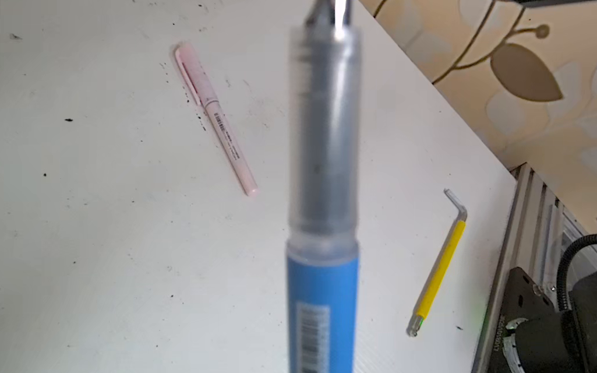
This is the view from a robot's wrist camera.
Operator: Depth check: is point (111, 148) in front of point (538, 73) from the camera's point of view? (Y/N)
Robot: Y
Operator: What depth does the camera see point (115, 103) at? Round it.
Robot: 12 inches
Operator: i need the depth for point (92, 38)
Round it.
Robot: 12 inches
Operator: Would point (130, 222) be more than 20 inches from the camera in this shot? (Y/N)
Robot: N
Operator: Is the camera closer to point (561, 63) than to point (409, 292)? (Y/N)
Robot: N
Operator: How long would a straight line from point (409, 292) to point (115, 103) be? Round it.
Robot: 11 inches
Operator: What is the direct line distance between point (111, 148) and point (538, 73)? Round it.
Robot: 21 inches
